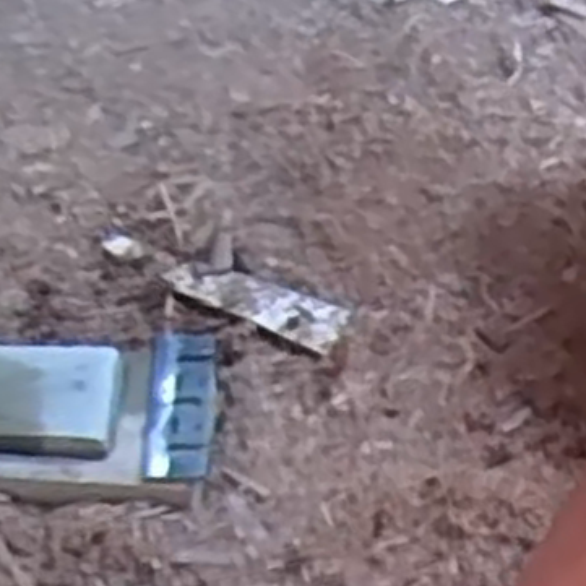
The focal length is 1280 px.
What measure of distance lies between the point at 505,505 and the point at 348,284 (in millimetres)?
162

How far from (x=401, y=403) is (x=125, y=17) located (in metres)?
0.38

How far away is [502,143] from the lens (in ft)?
2.46

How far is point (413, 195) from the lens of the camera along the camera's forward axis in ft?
2.38

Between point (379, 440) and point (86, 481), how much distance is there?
0.14 metres

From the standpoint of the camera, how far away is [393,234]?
707 mm

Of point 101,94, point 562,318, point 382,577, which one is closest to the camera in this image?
point 382,577

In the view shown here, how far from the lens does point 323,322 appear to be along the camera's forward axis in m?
0.65

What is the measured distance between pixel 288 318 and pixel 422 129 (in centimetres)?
17.5

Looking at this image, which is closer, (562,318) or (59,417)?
(59,417)

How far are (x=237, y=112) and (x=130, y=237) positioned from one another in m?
0.12

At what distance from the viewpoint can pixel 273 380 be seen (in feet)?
2.09

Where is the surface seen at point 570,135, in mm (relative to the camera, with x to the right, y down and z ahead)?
(163, -92, 754)

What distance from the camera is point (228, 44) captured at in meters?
0.84

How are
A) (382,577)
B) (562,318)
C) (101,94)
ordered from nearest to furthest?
(382,577)
(562,318)
(101,94)

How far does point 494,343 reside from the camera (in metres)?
0.65

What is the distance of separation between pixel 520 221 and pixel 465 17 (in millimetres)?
193

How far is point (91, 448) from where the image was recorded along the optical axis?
577mm

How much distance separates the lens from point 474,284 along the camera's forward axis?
0.67 m

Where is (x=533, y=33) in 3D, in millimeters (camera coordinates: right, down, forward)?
(151, -162, 814)

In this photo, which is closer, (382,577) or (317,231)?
(382,577)

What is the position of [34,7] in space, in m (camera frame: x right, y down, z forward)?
(-0.169, -0.187, 0.880)
